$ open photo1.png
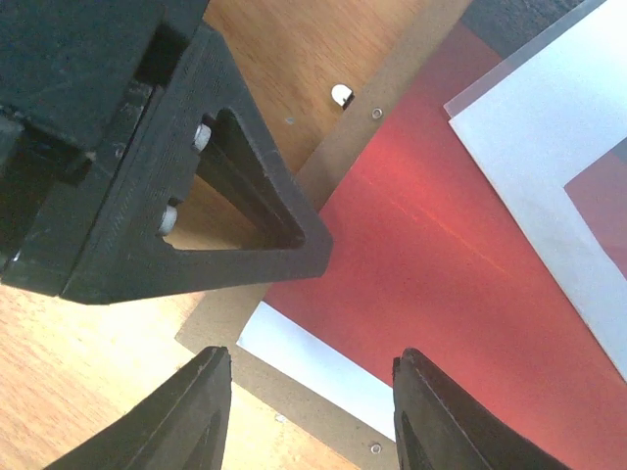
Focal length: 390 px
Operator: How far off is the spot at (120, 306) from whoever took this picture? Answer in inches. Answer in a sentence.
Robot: From the lens, the spot at (120, 306) is about 5.8 inches away.
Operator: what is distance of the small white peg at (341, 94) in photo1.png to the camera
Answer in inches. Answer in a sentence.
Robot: The camera is separated from the small white peg at (341, 94) in photo1.png by 6.0 inches.
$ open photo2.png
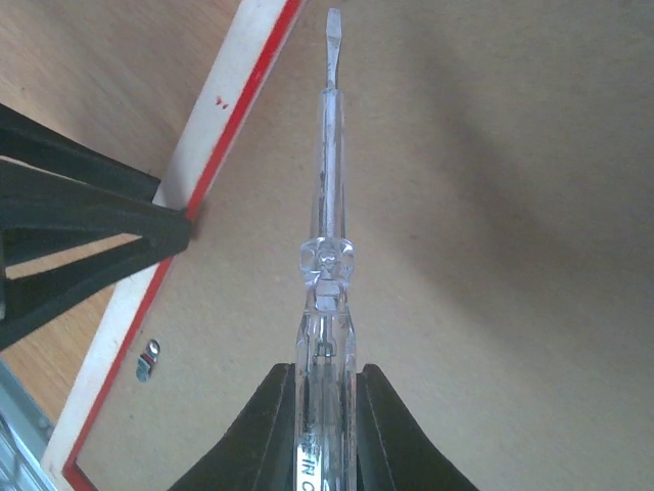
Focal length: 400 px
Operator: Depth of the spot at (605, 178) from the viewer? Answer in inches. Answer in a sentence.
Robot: The camera is separated from the spot at (605, 178) by 4.1 inches.
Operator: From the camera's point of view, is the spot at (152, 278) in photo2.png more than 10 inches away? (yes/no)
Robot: No
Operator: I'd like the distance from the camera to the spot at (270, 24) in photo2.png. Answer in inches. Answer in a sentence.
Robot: The camera is separated from the spot at (270, 24) in photo2.png by 5.0 inches.
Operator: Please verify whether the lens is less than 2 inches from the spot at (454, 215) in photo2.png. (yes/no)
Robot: No
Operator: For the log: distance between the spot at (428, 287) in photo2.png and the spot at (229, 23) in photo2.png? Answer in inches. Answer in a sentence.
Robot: The distance separating the spot at (428, 287) in photo2.png and the spot at (229, 23) in photo2.png is roughly 4.8 inches.
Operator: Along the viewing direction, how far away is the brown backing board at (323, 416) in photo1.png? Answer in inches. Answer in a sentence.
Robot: The z-distance from the camera to the brown backing board at (323, 416) in photo1.png is 6.0 inches.
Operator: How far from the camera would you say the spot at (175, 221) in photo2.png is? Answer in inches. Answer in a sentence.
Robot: The spot at (175, 221) in photo2.png sits 6.0 inches from the camera.
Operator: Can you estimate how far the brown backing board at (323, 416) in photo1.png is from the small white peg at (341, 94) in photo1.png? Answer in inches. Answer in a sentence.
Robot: The estimated distance from the brown backing board at (323, 416) in photo1.png to the small white peg at (341, 94) in photo1.png is 5.0 inches.
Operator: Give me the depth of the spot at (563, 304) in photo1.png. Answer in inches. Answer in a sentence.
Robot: Relative to the camera, the spot at (563, 304) in photo1.png sits at a depth of 6.3 inches.
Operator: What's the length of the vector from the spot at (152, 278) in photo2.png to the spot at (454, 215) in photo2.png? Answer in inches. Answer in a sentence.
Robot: The direct distance between the spot at (152, 278) in photo2.png and the spot at (454, 215) in photo2.png works out to 5.1 inches.
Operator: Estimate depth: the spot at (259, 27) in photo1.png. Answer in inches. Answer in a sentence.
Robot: The range from the camera to the spot at (259, 27) in photo1.png is 5.9 inches.
